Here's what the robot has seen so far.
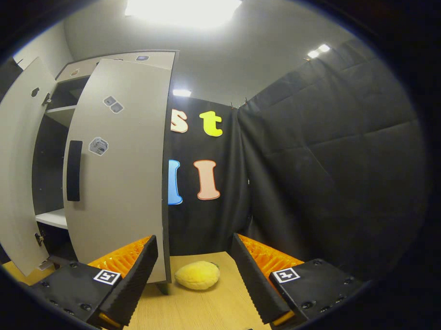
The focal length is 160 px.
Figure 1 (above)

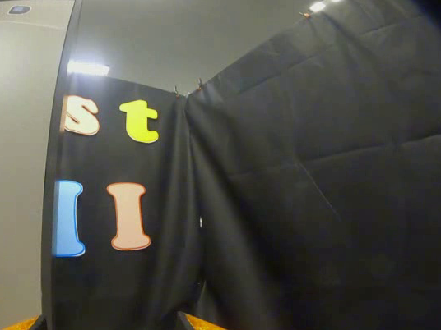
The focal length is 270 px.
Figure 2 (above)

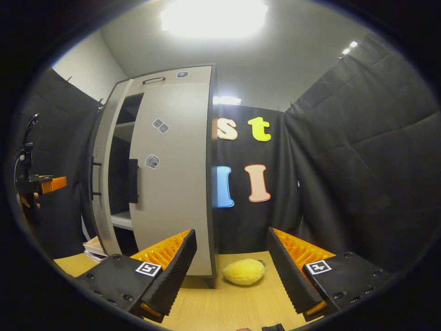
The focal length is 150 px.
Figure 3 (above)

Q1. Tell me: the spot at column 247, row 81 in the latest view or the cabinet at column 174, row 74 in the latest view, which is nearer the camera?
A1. That's the cabinet at column 174, row 74 in the latest view.

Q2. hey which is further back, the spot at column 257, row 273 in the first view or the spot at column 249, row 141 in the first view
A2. The spot at column 249, row 141 in the first view, it's more distant.

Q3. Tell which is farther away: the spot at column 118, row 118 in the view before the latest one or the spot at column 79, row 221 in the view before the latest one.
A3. The spot at column 118, row 118 in the view before the latest one is further away.

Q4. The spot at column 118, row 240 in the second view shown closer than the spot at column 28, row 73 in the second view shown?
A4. Nope

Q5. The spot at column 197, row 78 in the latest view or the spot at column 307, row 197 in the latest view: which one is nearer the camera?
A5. It looks like the spot at column 197, row 78 in the latest view is nearer.

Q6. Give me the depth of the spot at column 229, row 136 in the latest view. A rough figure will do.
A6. It's roughly 104cm from the lens.

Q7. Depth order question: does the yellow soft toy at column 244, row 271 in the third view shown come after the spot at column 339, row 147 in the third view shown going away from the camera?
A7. Nope

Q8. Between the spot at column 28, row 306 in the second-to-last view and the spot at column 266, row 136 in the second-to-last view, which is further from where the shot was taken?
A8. My answer is the spot at column 266, row 136 in the second-to-last view.

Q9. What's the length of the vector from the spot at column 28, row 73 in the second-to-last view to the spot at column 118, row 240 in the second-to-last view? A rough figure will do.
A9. Just about 77cm.

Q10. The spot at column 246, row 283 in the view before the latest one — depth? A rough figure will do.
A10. It's roughly 88cm from the lens.

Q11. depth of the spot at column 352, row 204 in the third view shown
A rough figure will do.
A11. 50cm, roughly.

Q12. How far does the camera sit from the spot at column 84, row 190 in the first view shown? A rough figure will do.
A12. Approximately 25cm.

